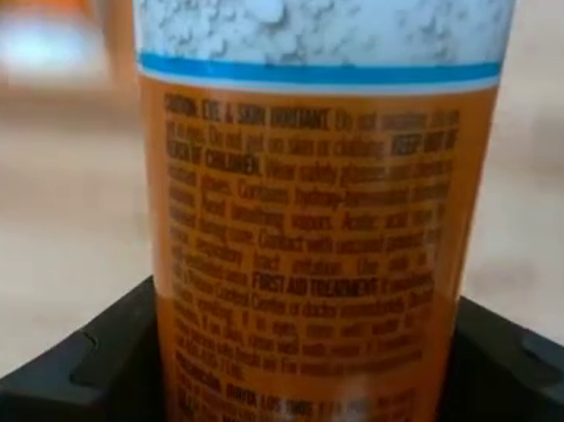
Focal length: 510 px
### how much distance between gripper fingers and the orange Gorilla sealant tube seen at (325, 16)
Options: 3.0 centimetres | 6.6 centimetres | 4.4 centimetres
6.6 centimetres

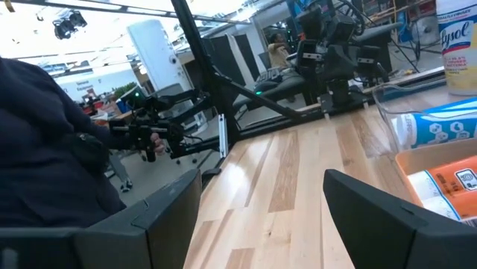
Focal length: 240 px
### how much distance between gripper fingers and the orange sealant tube
Options: 25.7 centimetres | 12.5 centimetres
25.7 centimetres

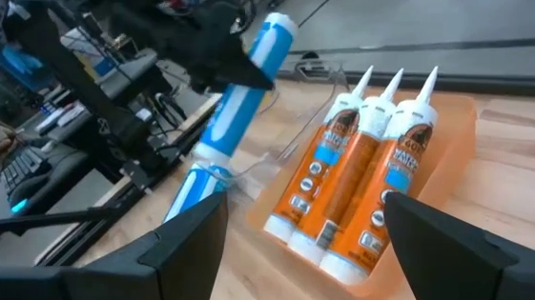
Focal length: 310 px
### how much distance between gripper fingers and the orange Gorilla sealant tube seen at (323, 152)
Options: 28.6 centimetres | 13.1 centimetres
28.6 centimetres

